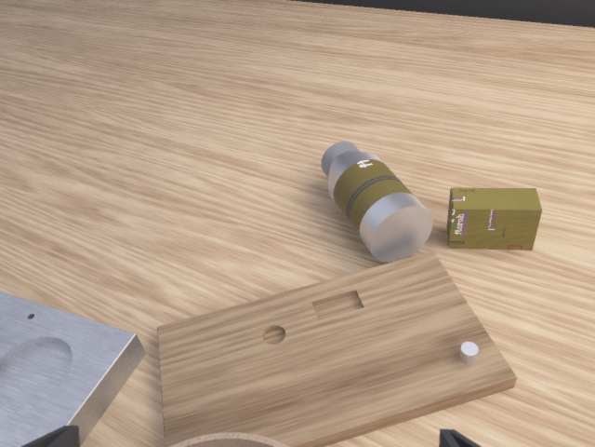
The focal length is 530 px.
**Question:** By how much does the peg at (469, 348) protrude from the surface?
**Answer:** 0.8cm

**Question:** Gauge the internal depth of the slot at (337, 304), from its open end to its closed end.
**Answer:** 0.4cm

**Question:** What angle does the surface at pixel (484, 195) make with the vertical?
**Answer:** 90 degrees

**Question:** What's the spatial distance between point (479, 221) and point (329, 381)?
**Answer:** 13.5cm

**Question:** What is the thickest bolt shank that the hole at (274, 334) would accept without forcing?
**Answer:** 1.3cm

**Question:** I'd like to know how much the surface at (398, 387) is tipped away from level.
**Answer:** 0 degrees

